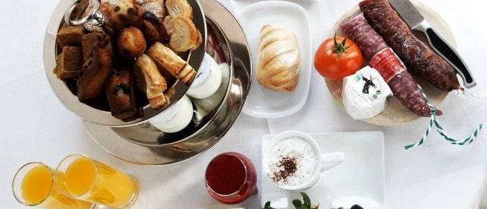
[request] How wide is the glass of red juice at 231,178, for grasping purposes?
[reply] around 7.9 centimetres
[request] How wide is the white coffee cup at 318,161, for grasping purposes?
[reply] around 8.3 centimetres
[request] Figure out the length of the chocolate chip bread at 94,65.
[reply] around 8.2 centimetres
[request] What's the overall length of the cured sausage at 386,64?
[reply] around 19.5 centimetres
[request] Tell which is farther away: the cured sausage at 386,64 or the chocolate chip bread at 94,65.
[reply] the cured sausage
